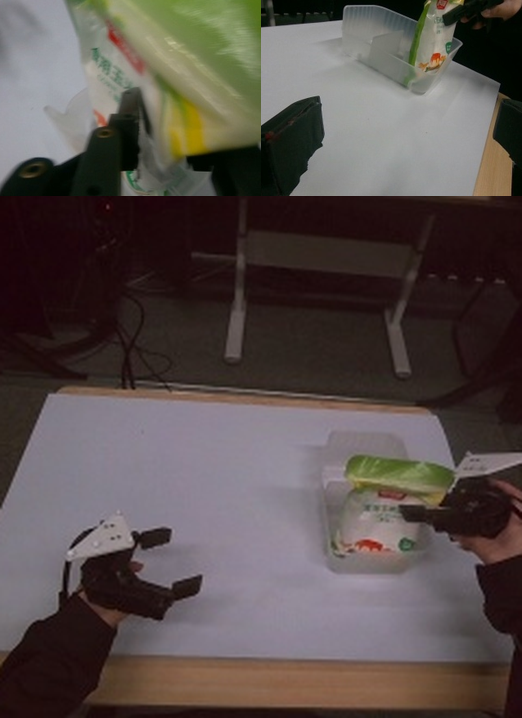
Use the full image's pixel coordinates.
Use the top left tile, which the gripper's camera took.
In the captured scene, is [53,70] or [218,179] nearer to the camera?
[218,179]

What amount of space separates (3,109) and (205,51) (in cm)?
30.7

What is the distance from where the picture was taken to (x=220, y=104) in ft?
0.20

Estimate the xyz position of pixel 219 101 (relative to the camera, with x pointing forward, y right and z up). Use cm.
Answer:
(6.1, 2.9, -0.1)

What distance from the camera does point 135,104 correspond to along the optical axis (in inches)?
3.63

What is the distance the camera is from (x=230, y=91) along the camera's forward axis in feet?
0.19

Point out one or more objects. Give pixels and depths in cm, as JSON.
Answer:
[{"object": "bag", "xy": [217, 57], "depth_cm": 6.0}]

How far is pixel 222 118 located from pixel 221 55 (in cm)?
2.1

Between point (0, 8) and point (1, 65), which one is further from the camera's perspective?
point (0, 8)

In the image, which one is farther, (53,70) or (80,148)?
(53,70)

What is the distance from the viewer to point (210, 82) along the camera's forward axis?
2.41 inches

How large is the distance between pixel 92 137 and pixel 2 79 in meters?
0.31

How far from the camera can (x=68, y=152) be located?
231mm

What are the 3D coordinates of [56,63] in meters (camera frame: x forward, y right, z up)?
(0.313, -0.120, 0.055)

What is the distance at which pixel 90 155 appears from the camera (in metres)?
0.06

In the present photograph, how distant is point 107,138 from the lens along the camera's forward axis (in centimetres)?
7.1

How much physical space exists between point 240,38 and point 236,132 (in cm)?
3.0

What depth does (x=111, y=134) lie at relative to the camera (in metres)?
0.07
